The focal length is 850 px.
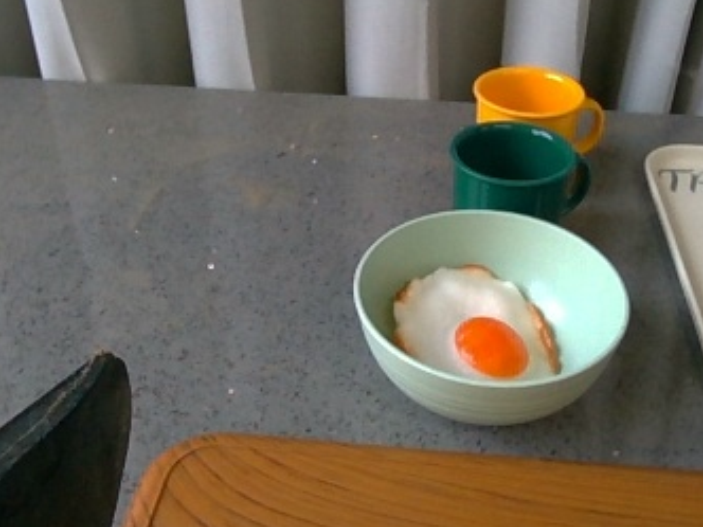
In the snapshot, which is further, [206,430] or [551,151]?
[551,151]

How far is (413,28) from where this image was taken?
0.642m

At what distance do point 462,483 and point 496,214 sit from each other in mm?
149

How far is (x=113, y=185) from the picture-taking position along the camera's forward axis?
0.583 m

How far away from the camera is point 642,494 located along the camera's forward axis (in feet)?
1.156

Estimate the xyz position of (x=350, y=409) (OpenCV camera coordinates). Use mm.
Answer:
(0, 69, 408)

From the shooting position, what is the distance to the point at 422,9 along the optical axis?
2.064 feet

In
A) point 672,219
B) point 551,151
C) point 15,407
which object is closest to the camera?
point 15,407

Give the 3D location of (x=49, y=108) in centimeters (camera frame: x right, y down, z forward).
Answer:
(-24.2, -12.5, 68.1)

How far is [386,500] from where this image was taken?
0.352 meters

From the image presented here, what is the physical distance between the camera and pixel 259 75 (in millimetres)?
697

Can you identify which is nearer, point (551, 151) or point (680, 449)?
point (680, 449)

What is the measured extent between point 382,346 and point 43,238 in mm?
269

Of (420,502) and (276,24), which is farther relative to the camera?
(276,24)

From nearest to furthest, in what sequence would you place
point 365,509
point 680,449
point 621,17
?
point 365,509
point 680,449
point 621,17

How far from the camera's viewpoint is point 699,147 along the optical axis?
591 mm

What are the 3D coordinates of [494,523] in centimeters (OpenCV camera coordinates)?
(5.7, 10.3, 34.2)

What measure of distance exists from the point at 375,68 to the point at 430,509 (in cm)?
41.6

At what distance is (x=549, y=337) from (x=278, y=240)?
184 mm

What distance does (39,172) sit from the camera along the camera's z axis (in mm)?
598

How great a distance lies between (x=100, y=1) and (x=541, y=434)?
0.499 meters

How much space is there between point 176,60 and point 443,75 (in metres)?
0.232

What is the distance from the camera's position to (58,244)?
0.527m
